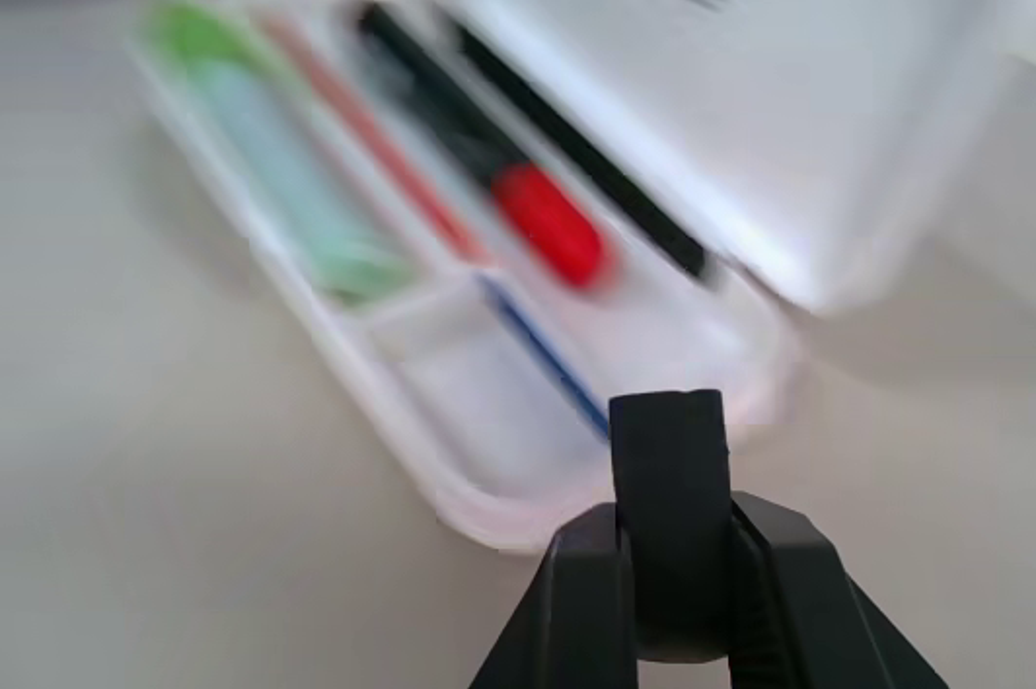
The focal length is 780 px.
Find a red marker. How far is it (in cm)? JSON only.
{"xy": [526, 193], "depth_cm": 20.9}
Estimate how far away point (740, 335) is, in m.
0.201
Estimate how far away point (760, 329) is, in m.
0.201
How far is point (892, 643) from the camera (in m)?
0.068
